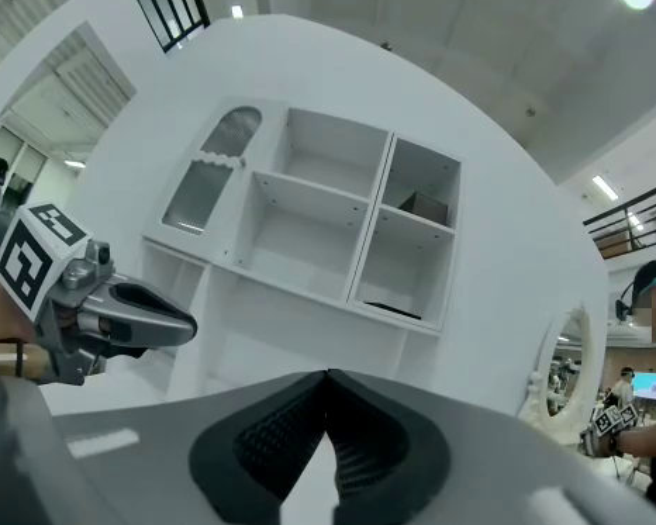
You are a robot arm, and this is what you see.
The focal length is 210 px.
Compared with the spot at pixel 180,261, the spot at pixel 330,86 is farther from the lens by 23.2 centimeters.
Comparing how far the spot at pixel 183,359 and the spot at pixel 483,147 are from the camera, the nearer is the spot at pixel 183,359.
The spot at pixel 342,366 lies at roughly 75.3 centimeters from the camera.
The camera's distance to the spot at pixel 297,351 comes out to 76.0 centimeters.
The distance between the lens and the spot at pixel 479,403 is 73.1 centimeters.
